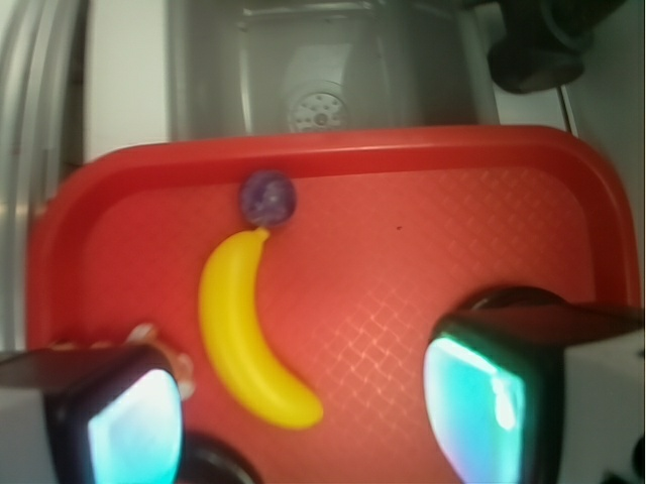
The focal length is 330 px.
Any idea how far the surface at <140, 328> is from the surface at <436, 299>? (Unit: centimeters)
About 13.7 cm

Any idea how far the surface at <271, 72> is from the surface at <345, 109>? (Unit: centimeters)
About 6.0 cm

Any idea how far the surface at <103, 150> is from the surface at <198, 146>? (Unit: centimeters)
About 6.1 cm

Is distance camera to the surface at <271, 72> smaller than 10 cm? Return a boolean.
False

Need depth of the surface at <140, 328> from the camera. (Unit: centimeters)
About 14.6 cm

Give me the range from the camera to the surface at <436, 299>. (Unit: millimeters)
About 157 mm

